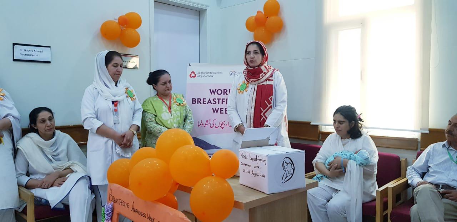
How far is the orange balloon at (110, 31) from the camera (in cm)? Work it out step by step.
Opposite edges: (100, 30), (121, 30)
Physical span: about 22.0 cm
Span in the image = 121 - 100 = 21 px
Focal length: about 330 px
Distance from the camera = focal length * physical span / span in the image = 330 * 22.0 / 21 = 345.7 cm
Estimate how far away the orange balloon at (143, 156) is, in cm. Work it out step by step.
Opposite edges: (129, 162), (155, 149)
Physical span: about 14.3 cm
Span in the image = sqrt((155 - 129)^2 + (162 - 149)^2) = 29 px
Distance from the camera = focal length * physical span / span in the image = 330 * 14.3 / 29 = 162.7 cm
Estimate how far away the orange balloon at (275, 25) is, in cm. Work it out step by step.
Opposite edges: (264, 24), (283, 24)
Physical span: about 21.8 cm
Span in the image = 283 - 264 = 19 px
Distance from the camera = focal length * physical span / span in the image = 330 * 21.8 / 19 = 378.6 cm
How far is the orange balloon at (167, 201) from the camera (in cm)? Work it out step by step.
Opposite edges: (156, 200), (177, 209)
Physical span: about 10.5 cm
Span in the image = sqrt((177 - 156)^2 + (209 - 200)^2) = 23 px
Distance from the camera = focal length * physical span / span in the image = 330 * 10.5 / 23 = 150.7 cm
